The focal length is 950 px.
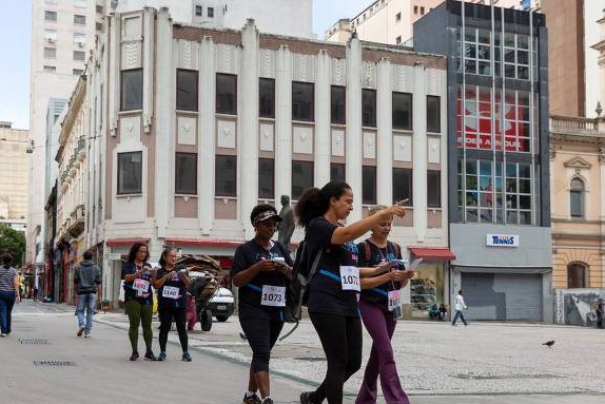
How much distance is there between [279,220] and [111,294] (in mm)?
33582

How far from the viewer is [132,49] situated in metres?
40.9

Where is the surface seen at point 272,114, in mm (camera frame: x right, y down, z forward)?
(-1316, -3834, 41698)

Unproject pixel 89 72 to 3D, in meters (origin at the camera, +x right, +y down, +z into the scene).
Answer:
(-11.38, -6.92, 51.06)

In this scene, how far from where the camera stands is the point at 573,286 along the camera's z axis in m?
45.9

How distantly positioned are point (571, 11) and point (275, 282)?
6329 centimetres

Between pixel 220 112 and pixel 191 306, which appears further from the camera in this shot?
pixel 220 112

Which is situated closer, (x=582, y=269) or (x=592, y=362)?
(x=592, y=362)

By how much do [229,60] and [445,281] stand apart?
45.6 ft

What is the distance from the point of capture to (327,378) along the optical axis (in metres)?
6.76

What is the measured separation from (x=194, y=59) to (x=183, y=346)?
1150 inches

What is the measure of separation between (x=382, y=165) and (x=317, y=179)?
3082 mm

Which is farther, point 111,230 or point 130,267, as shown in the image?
point 111,230

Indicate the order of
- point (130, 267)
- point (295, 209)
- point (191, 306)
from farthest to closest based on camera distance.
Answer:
1. point (191, 306)
2. point (130, 267)
3. point (295, 209)

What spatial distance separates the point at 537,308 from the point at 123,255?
63.7ft

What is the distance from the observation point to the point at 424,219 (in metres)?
43.2

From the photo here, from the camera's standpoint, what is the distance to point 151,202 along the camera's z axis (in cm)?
3984

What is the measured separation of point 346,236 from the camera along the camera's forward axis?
666 centimetres

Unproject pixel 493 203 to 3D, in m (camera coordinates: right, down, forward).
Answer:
(9.02, 0.05, 44.57)

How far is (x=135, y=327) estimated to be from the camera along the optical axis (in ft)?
43.7

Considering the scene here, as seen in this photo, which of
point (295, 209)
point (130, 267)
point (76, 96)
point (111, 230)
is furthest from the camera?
point (76, 96)

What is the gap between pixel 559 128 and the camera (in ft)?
152

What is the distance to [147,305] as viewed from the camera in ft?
43.6
